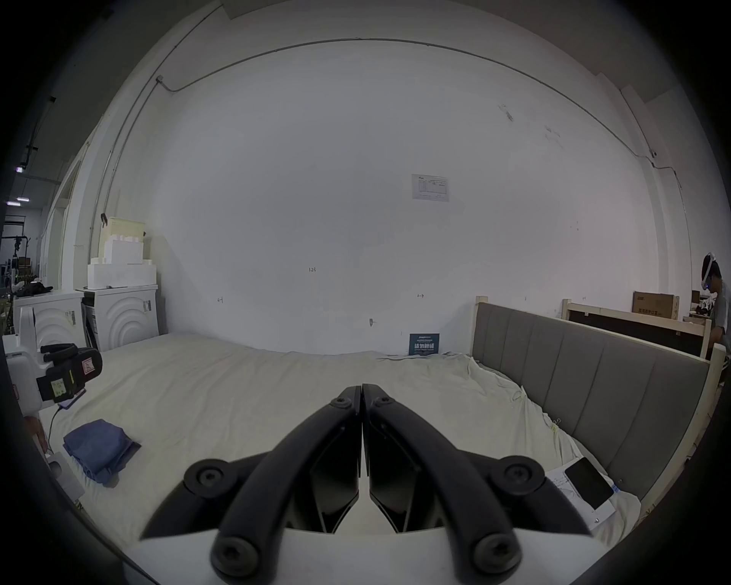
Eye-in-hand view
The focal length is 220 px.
**Estimate depth: the spot at pixel (493, 229).**
115.9 cm.

**Find the depth of the spot at pixel (505, 216).**
115.1 cm.

**Find the real distance, not the image one, between the spot at pixel (347, 261) and the spot at pixel (493, 229).**
92.6 cm.

**Not the pixel distance, the real one: how far is the spot at pixel (505, 216) from the spot at pixel (181, 217)?**
229.6 cm.

**Can you tell how far the spot at pixel (223, 339) is from the camera?**
122.6 cm.

**Tell me how far into the scene the spot at pixel (537, 190) sits, measured from the camera.**
112.5 cm.

**At what distance from the camera does the spot at pixel (181, 217) appear?**
117.8 cm.

**camera to the spot at pixel (209, 170) distance pls**
114.7 cm.

